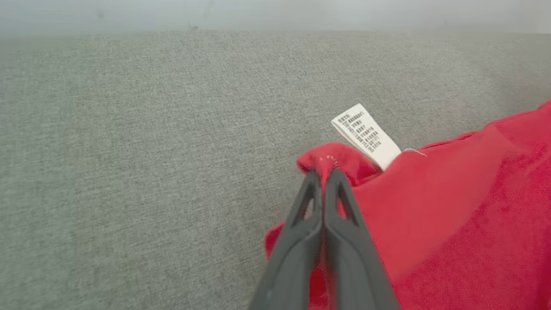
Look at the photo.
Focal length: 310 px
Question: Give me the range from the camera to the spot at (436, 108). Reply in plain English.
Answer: It's 22.6 centimetres away.

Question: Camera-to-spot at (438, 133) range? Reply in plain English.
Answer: The spot at (438, 133) sits about 21.0 centimetres away.

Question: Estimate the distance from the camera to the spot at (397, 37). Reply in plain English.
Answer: Depth: 28.3 centimetres.

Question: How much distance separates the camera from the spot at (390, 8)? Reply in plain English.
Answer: Maybe 41.0 centimetres.

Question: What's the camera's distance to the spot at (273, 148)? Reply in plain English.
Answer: Estimated at 17.8 centimetres.

